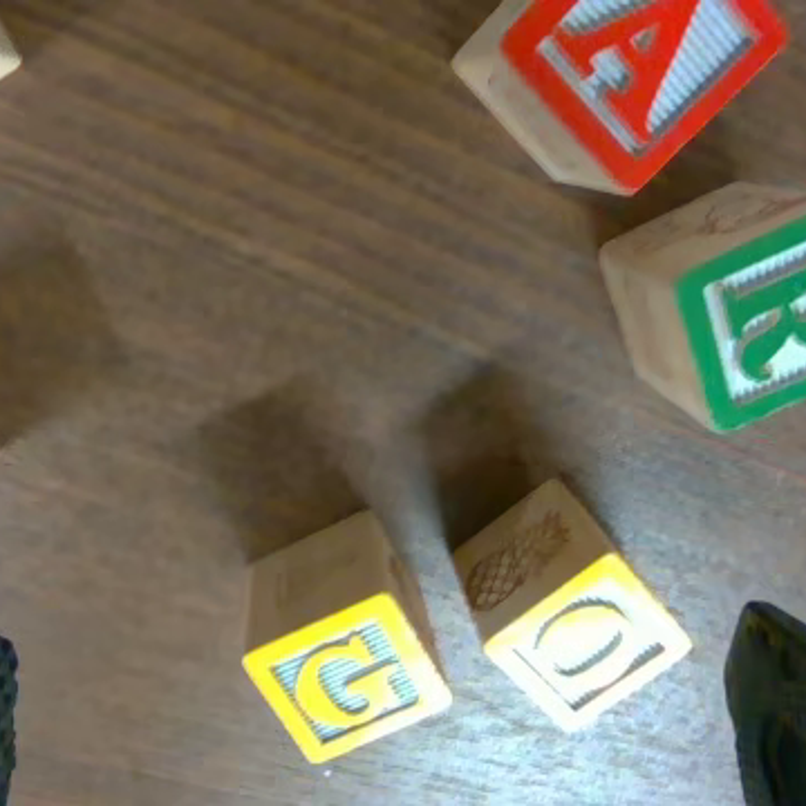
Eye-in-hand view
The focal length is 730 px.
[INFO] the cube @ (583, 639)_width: 4.1 centimetres
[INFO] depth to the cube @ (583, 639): 13.5 centimetres
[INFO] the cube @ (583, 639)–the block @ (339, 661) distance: 4.6 centimetres
